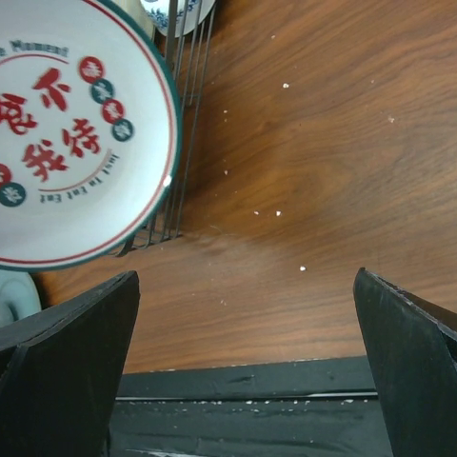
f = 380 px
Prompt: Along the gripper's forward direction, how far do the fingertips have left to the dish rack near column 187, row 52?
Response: 40.7 centimetres

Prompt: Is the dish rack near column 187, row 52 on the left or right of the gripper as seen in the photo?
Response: Left

